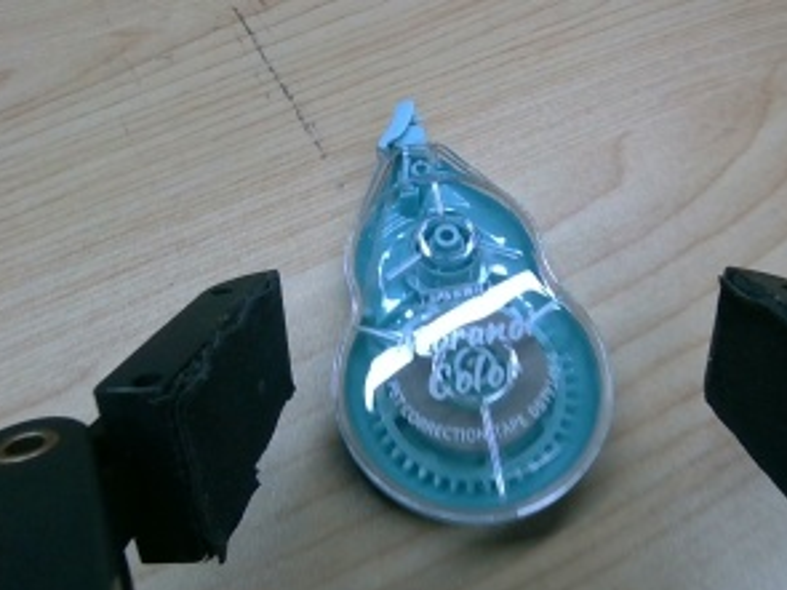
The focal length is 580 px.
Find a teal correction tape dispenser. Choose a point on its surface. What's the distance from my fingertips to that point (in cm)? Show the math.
Where the fingertips would meet: at (513, 330), depth ≈ 11.2 cm
Teal correction tape dispenser: at (476, 375), depth ≈ 10.4 cm
Forward = object depth - fingertip depth = 10.4 - 11.2 = -0.8 cm
Right of the fingertips ≈ -0.7 cm
Down from the fingertips ≈ 0.8 cm
Distance = √(forward² + right² + down²) = √((-0.8)² + (-0.7)² + 0.8²) = 1.3 cm
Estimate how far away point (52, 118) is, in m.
0.147
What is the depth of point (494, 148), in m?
0.149
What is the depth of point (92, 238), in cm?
13.2
